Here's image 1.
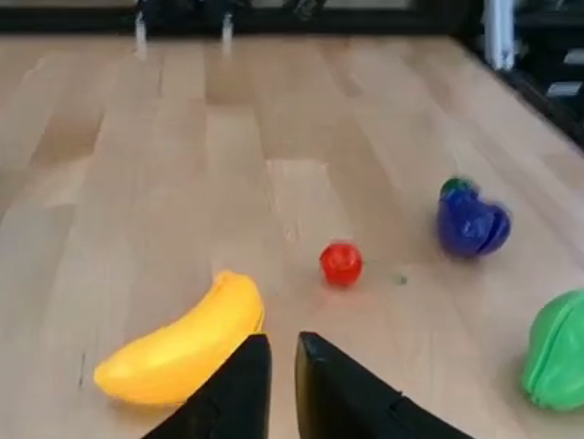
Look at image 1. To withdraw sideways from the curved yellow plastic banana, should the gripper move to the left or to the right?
Right.

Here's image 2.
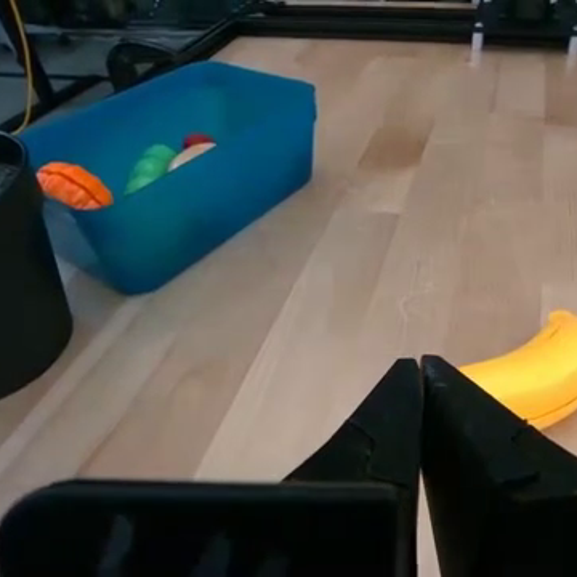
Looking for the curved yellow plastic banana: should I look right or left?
Right.

